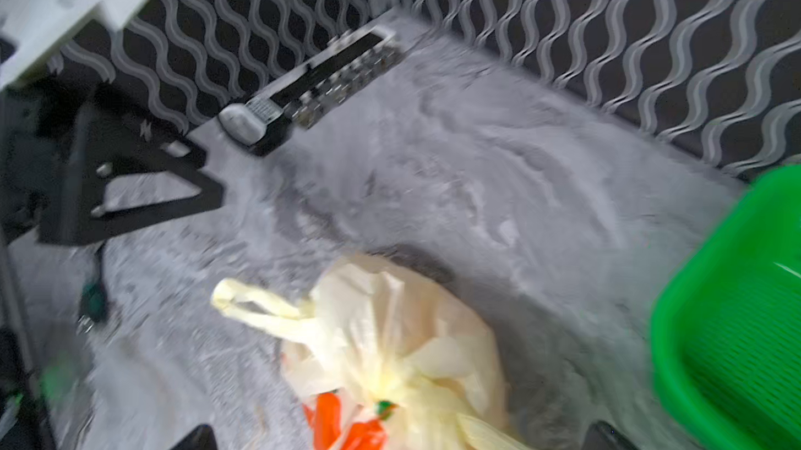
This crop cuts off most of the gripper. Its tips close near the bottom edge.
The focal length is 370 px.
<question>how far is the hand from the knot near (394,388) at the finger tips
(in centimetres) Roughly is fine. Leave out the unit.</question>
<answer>10</answer>
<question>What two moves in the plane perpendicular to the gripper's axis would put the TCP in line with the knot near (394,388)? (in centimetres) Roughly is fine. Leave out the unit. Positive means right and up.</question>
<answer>-1, -6</answer>
